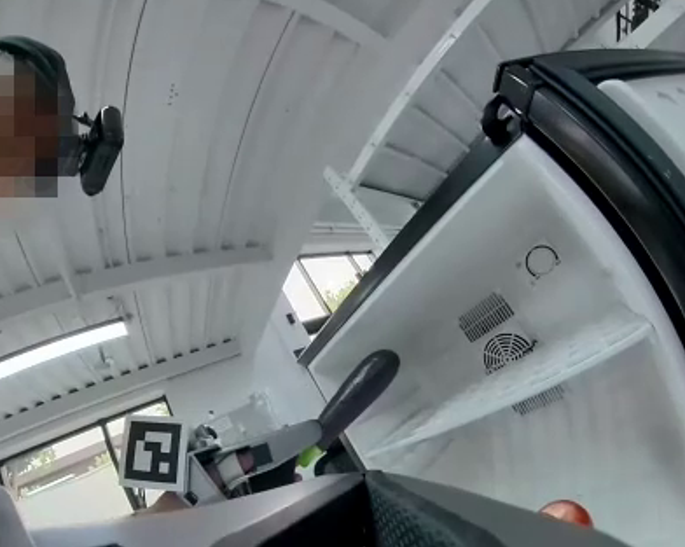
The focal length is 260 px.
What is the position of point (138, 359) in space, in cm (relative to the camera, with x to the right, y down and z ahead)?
(-254.2, 90.9, 274.9)

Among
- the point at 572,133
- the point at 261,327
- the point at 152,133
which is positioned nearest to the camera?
the point at 572,133

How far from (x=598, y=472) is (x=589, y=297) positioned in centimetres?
26.7

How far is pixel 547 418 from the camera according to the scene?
294 millimetres

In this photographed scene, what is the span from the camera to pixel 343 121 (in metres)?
1.995

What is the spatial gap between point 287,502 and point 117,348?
3458 mm

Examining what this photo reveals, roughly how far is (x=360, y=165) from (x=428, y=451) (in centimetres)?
94.7

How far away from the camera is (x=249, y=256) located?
2.507 m

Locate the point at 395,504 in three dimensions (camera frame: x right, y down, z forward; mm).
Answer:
(17, 76, 65)

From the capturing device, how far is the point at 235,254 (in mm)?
2435

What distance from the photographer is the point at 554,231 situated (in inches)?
11.83

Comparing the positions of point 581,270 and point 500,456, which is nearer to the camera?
point 581,270

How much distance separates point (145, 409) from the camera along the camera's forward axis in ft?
9.378

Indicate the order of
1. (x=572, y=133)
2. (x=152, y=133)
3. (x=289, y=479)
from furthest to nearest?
(x=152, y=133) > (x=289, y=479) > (x=572, y=133)

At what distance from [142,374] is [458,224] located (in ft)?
13.073

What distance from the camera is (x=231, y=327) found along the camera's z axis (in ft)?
11.380

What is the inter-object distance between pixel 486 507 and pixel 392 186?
4.096 ft

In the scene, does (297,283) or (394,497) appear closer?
(394,497)

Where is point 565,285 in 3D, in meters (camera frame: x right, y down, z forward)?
(0.297, 0.001, 0.292)

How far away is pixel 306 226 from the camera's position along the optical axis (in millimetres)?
2398

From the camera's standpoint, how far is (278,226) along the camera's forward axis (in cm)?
254.4

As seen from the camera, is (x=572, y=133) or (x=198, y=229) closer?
(x=572, y=133)

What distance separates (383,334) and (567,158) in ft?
1.042
